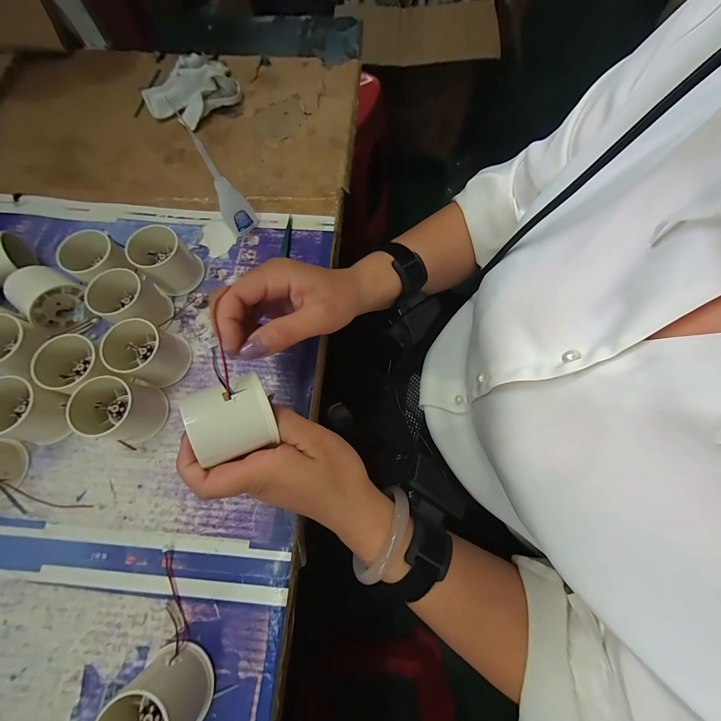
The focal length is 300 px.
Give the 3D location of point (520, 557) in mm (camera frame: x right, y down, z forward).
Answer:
(139, 171, 265)

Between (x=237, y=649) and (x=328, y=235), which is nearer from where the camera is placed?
(x=237, y=649)

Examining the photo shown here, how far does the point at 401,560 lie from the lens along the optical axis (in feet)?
0.705

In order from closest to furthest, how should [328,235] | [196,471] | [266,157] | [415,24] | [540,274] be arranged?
1. [196,471]
2. [540,274]
3. [328,235]
4. [266,157]
5. [415,24]

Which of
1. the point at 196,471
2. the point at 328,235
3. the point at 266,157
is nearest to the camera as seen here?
the point at 196,471

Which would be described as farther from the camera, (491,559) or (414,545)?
(491,559)

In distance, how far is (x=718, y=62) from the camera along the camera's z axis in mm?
118

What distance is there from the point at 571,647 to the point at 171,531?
317 mm

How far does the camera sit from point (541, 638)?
216mm

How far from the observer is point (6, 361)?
0.266 meters

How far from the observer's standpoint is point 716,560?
13.1cm

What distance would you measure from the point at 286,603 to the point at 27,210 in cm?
52.6

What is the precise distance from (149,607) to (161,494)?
0.086 meters

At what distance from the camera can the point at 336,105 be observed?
43.4cm

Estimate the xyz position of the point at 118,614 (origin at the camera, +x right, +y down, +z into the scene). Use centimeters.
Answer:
(-19.6, 20.6, 24.7)

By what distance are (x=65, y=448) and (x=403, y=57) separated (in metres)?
1.187

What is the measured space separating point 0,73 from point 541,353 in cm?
81.4

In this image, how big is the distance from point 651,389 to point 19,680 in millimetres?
474

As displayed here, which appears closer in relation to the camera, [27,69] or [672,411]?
[672,411]

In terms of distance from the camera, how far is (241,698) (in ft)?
0.750

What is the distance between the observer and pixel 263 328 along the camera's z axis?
207mm

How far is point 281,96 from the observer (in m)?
0.439

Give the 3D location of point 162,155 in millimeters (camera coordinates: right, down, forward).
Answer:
(-266, -275, 410)
